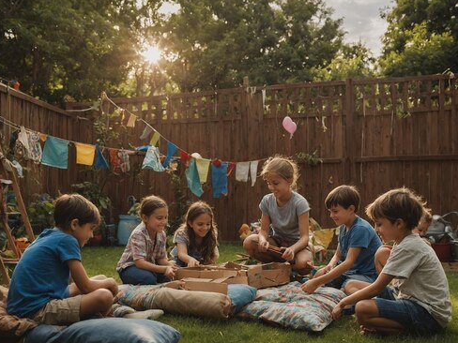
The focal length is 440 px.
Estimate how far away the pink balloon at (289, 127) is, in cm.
746.9
